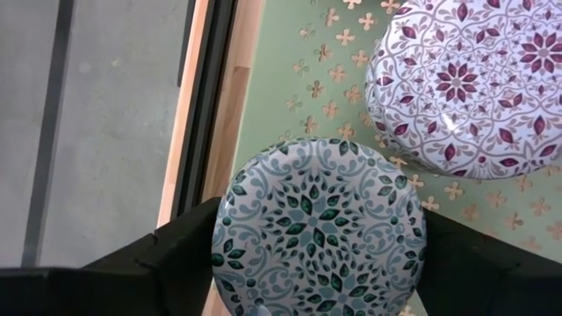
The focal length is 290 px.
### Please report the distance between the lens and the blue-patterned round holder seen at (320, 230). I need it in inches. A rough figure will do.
~3 inches.

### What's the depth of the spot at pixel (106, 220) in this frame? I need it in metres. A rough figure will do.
~1.22 metres.

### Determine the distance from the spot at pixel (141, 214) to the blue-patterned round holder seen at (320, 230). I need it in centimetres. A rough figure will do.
~129 centimetres.

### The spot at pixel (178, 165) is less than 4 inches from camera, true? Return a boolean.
False

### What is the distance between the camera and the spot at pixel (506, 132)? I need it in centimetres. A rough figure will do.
~8 centimetres.

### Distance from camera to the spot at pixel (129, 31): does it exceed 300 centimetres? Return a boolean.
False

